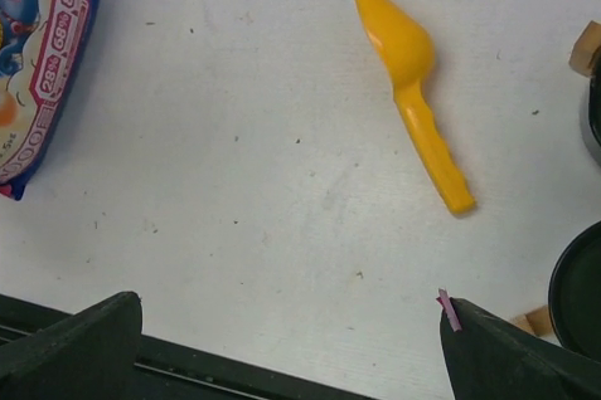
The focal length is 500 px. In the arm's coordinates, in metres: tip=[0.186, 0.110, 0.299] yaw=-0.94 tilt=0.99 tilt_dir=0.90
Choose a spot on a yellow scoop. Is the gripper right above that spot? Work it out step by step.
Yellow scoop: at (402, 43)
Where the gripper would land: (428, 285)
Error right in the image ≈ -0.009 m
Error up in the image ≈ 0.194 m
Image right, in the arm's axes = (cos(yaw), sin(yaw)) = (cos(-0.94), sin(-0.94)) = (0.590, -0.808)
Image up, in the arm's axes = (-sin(yaw), cos(yaw)) = (0.808, 0.590)
Move = error right * image right + error up * image up = -0.009 * (0.590, -0.808) + 0.194 * (0.808, 0.590) = (0.151, 0.122) m
New position = tip + move = (0.186, 0.110) + (0.151, 0.122) = (0.337, 0.232) m
Distance to move = sqrt(0.151^2 + 0.122^2) = 0.194 m
Lined up (within 0.02 m)? 0.194 >= 0.02, so no
